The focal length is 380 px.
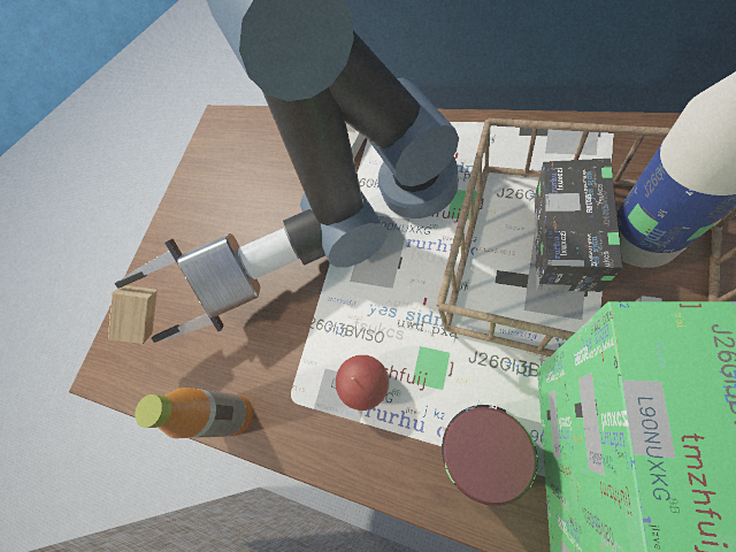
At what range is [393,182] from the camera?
1.703 feet

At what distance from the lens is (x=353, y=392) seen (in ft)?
1.349

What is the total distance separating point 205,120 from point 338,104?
494 millimetres

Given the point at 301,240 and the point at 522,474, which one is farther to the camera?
the point at 301,240

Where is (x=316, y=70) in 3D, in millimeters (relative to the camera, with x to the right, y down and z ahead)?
(-38, -152, 284)

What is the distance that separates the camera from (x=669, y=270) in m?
0.425

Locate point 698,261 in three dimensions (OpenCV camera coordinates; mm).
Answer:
(364, -16, 421)

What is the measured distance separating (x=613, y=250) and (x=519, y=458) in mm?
221

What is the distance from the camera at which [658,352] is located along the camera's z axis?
0.595ft

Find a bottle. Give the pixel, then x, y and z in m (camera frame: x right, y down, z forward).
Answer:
(196, 413), at (-0.177, 0.142, 0.394)

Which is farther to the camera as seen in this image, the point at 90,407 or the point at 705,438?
the point at 90,407

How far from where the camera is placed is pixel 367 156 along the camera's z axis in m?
0.591

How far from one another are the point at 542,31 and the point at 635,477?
753 millimetres

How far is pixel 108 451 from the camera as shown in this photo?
1360 mm

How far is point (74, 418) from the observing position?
1448 mm

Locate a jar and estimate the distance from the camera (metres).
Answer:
[489, 454], 0.312 metres

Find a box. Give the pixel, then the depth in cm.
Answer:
(576,225), 39.4 cm

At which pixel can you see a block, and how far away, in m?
(132, 314), 0.459 m

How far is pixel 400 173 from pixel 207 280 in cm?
26.0

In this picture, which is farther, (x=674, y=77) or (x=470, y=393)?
(x=674, y=77)

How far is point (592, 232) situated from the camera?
38.7 cm
